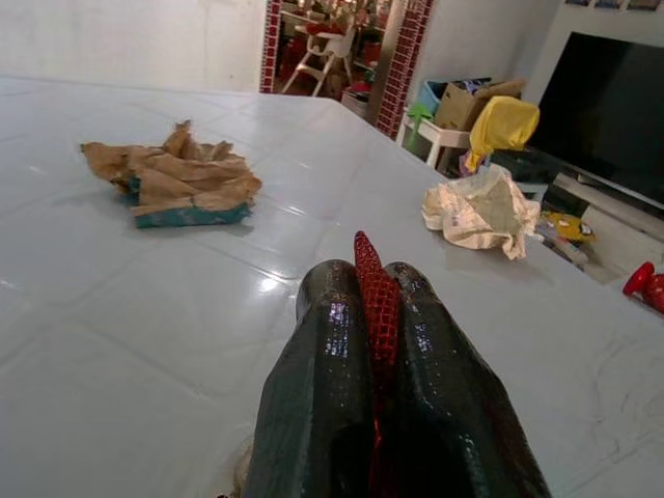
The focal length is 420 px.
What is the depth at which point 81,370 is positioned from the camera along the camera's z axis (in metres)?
0.22

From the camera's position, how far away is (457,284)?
363mm

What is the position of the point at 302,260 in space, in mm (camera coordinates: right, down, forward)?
(-26, 11, 344)

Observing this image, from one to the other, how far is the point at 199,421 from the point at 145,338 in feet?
0.21

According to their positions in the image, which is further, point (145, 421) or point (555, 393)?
point (555, 393)

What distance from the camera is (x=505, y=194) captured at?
435 mm

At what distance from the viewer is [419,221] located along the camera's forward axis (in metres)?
0.46

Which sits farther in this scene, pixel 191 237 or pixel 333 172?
pixel 333 172

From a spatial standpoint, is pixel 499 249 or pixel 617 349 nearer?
pixel 617 349

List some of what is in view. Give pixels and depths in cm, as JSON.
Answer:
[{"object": "pale crumpled wrapper", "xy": [479, 212], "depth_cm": 44.1}]

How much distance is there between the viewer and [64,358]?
0.725ft

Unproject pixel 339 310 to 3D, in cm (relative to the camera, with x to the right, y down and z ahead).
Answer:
(0.1, 1.0, 6.6)

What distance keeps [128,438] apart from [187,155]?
30.7 centimetres

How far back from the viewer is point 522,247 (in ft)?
1.37

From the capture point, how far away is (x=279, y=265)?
0.33 metres

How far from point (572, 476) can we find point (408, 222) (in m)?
0.27

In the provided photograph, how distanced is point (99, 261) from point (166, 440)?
15.3cm

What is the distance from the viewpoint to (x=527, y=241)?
46.9 cm
